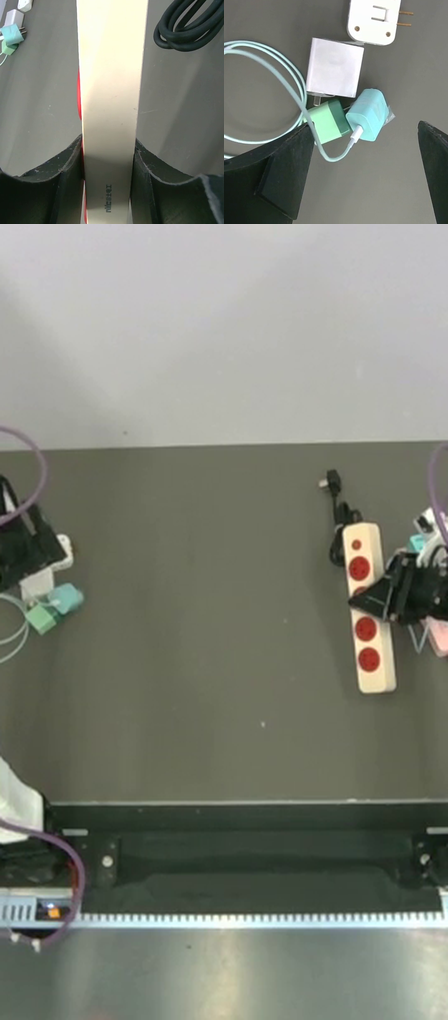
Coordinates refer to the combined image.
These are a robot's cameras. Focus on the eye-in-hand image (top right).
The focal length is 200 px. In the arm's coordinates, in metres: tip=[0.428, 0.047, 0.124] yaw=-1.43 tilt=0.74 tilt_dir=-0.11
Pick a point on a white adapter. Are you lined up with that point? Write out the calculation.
White adapter: pixel (374, 11)
Going straight down, the gripper lands at: (353, 109)
Gap right in the image ≈ 0.028 m
Gap up in the image ≈ 0.103 m
Image right, in the arm's axes = (cos(yaw), sin(yaw)) = (cos(-1.43), sin(-1.43)) = (0.140, -0.990)
Image up, in the arm's axes = (-sin(yaw), cos(yaw)) = (0.990, 0.140)
Move = gap right × image right + gap up × image up = 0.028 × (0.140, -0.990) + 0.103 × (0.990, 0.140) = (0.106, -0.013) m
Goal = tip + move = (0.428, 0.047) + (0.106, -0.013) = (0.534, 0.034) m
Length of the move = √(0.106² + (-0.013)²) = 0.107 m
Lined up (within 0.02 m)? 0.107 ≥ 0.02, so no
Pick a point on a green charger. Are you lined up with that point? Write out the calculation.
Green charger: pixel (329, 122)
Going straight down, the gripper lands at: (353, 109)
Gap right in the image ≈ -0.024 m
Gap up in the image ≈ -0.017 m
Image right, in the arm's axes = (cos(yaw), sin(yaw)) = (cos(-1.43), sin(-1.43)) = (0.140, -0.990)
Image up, in the arm's axes = (-sin(yaw), cos(yaw)) = (0.990, 0.140)
Move = gap right × image right + gap up × image up = -0.024 × (0.140, -0.990) + (-0.017) × (0.990, 0.140) = (-0.020, 0.021) m
Goal = tip + move = (0.428, 0.047) + (-0.020, 0.021) = (0.408, 0.068) m
Length of the move = √((-0.020)² + 0.021²) = 0.029 m
Lined up (within 0.02 m)? 0.029 ≥ 0.02, so no
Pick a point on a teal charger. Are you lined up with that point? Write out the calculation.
Teal charger: pixel (368, 114)
Going straight down, the gripper lands at: (353, 109)
Gap right in the image ≈ 0.016 m
Gap up in the image ≈ -0.005 m
Image right, in the arm's axes = (cos(yaw), sin(yaw)) = (cos(-1.43), sin(-1.43)) = (0.140, -0.990)
Image up, in the arm's axes = (-sin(yaw), cos(yaw)) = (0.990, 0.140)
Move = gap right × image right + gap up × image up = 0.016 × (0.140, -0.990) + (-0.005) × (0.990, 0.140) = (-0.003, -0.017) m
Goal = tip + move = (0.428, 0.047) + (-0.003, -0.017) = (0.425, 0.030) m
Length of the move = √((-0.003)² + (-0.017)²) = 0.017 m
Lined up (within 0.02 m)? 0.017 < 0.02, so yes
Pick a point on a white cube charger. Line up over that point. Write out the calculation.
White cube charger: pixel (335, 67)
Going straight down, the gripper lands at: (353, 109)
Gap right in the image ≈ -0.016 m
Gap up in the image ≈ 0.043 m
Image right, in the arm's axes = (cos(yaw), sin(yaw)) = (cos(-1.43), sin(-1.43)) = (0.140, -0.990)
Image up, in the arm's axes = (-sin(yaw), cos(yaw)) = (0.990, 0.140)
Move = gap right × image right + gap up × image up = -0.016 × (0.140, -0.990) + 0.043 × (0.990, 0.140) = (0.040, 0.022) m
Goal = tip + move = (0.428, 0.047) + (0.040, 0.022) = (0.468, 0.069) m
Length of the move = √(0.040² + 0.022²) = 0.046 m
Lined up before moving (within 0.02 m)? 0.046 ≥ 0.02, so no
